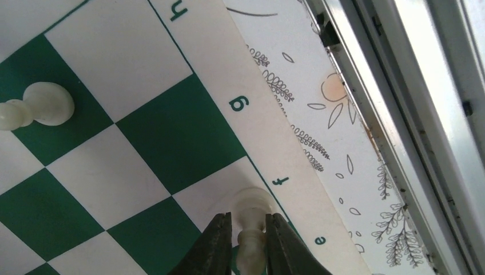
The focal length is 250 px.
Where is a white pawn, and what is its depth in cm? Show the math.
Position in the image: (43, 104)
Opposite edges: (33, 83), (38, 122)
Span in pixels = sqrt((38 - 33)^2 + (122 - 83)^2) = 39 px
True span ≈ 1.4 cm
Distance = focal length * true span / span in pixels = 250 * 1.4 / 39 = 9.0 cm
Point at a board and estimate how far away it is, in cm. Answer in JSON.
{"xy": [160, 137], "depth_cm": 9.7}
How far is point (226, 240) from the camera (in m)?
0.080
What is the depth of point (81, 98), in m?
0.091
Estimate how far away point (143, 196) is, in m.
0.105
